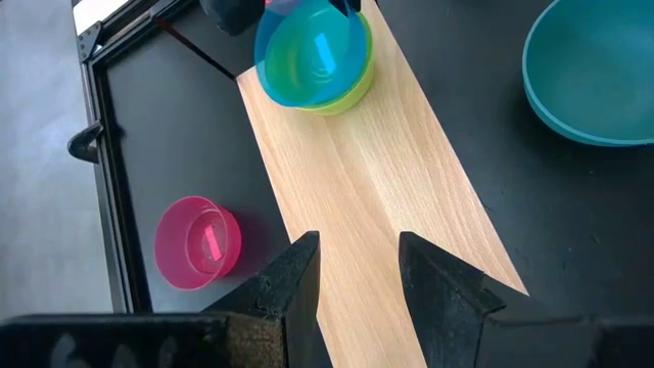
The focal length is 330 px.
Locate the magenta bowl at (199, 242) first; is the yellow-green bowl at (342, 98) on its left or right side in the image?
right
Determine whether the teal bowl at (593, 72) is down or up from the magenta bowl at (199, 242) in the image.
up
Please state how far the blue bowl at (308, 51) has to travel left/right, up/down and forward/back, in directions relative to the camera, to get to the yellow-green bowl at (342, 98). (Unit: centimetres)
right: 3.7 / down: 5.7 / back: 2.2
In this image, would the yellow-green bowl at (342, 98) be right or left of the teal bowl at (593, 72)?
left
I'm curious, is the magenta bowl at (199, 242) narrower than 30 cm?
Yes
